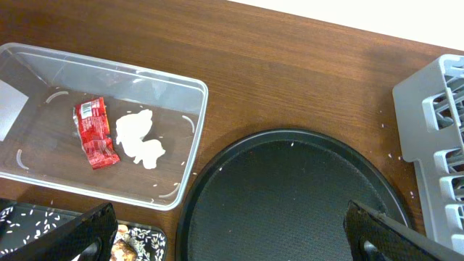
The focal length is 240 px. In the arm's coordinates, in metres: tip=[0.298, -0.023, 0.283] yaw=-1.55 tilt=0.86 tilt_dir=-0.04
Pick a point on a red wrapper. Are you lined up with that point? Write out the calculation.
Red wrapper: at (90, 119)
Where the gripper would land, going straight down: (217, 225)
Gap right in the image ~ -0.217 m
Gap up in the image ~ 0.161 m
Image right, in the arm's axes = (cos(yaw), sin(yaw)) = (cos(-1.55), sin(-1.55)) = (0.021, -1.000)
Image up, in the arm's axes = (-sin(yaw), cos(yaw)) = (1.000, 0.021)
Move = gap right * image right + gap up * image up = -0.217 * (0.021, -1.000) + 0.161 * (1.000, 0.021) = (0.156, 0.220) m
Target = tip + move = (0.298, -0.023) + (0.156, 0.220) = (0.454, 0.197) m
Distance to move = sqrt(0.156**2 + 0.220**2) = 0.270 m
Lined up (within 0.02 m)? 0.270 >= 0.02, so no
